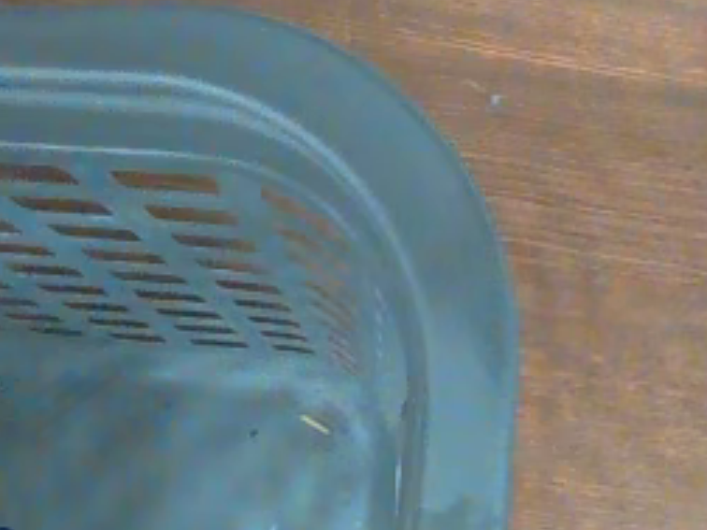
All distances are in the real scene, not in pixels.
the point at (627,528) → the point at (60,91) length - 328 mm
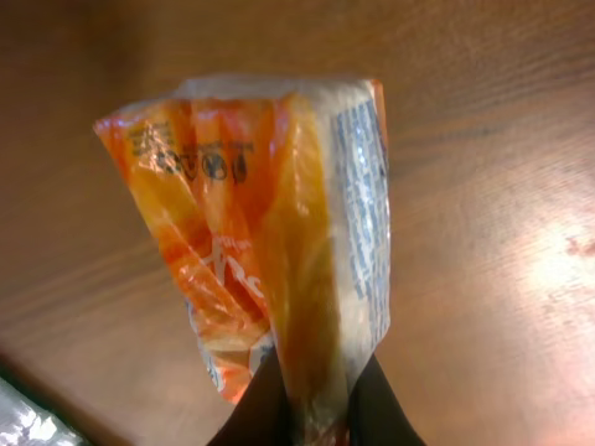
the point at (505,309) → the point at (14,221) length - 301 mm
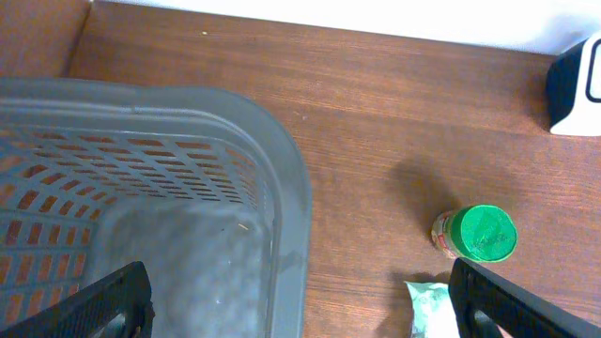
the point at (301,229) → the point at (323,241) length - 282 mm
